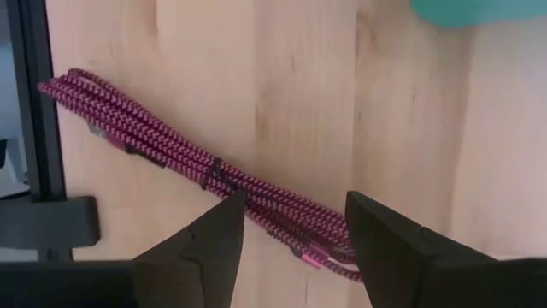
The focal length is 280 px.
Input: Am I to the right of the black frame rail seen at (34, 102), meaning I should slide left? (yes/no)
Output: yes
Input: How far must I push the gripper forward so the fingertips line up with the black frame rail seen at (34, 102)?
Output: 4.8 centimeters
